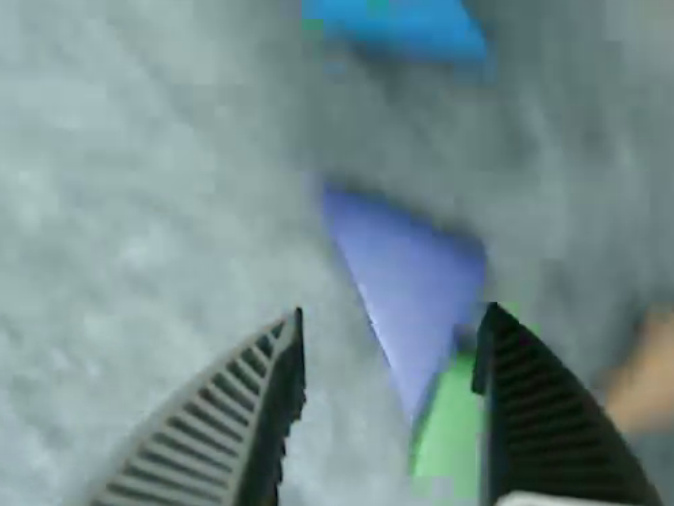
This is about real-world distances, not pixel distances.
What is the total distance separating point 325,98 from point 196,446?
9.0 cm

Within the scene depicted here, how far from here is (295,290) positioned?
0.542ft

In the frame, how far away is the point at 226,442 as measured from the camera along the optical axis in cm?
9.2

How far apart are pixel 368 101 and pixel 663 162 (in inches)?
2.82

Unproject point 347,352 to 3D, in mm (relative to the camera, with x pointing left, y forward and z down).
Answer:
(-3, 168, 28)

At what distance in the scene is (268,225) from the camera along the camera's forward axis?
6.33 inches

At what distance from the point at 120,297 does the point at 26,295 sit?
27 millimetres

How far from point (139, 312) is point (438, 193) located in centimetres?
8.9

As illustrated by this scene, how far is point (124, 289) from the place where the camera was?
0.172m

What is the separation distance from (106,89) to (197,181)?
3.1 cm

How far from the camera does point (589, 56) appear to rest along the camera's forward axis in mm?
138

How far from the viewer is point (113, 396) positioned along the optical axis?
0.183 meters

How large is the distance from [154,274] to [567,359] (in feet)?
0.373

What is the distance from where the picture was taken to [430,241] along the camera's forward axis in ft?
0.509

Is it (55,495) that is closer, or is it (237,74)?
(237,74)

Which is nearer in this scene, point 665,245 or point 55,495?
point 665,245

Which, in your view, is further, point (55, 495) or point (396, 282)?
point (55, 495)

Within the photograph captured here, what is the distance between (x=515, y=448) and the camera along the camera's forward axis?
0.090 metres

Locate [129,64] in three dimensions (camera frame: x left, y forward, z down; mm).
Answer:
(50, 152, -46)

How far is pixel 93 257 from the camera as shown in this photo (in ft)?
0.560

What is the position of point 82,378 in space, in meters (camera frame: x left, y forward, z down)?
(0.074, 0.183, 0.037)
